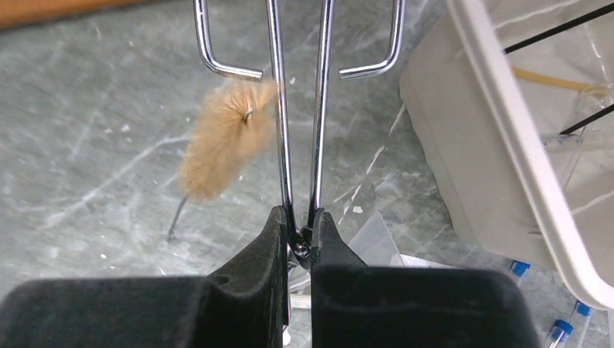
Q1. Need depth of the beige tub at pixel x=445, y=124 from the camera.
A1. about 24.9 centimeters

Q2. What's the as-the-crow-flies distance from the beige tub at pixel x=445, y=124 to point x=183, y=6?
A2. about 24.2 centimeters

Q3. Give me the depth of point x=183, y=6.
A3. about 29.9 centimeters

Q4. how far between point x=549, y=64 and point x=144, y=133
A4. about 40.3 centimeters

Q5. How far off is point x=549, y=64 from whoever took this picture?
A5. about 34.7 centimeters

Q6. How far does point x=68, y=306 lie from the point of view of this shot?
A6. about 3.3 centimeters

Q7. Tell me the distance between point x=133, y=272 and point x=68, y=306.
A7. about 27.0 centimeters

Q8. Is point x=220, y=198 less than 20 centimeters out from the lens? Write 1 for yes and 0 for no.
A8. 0

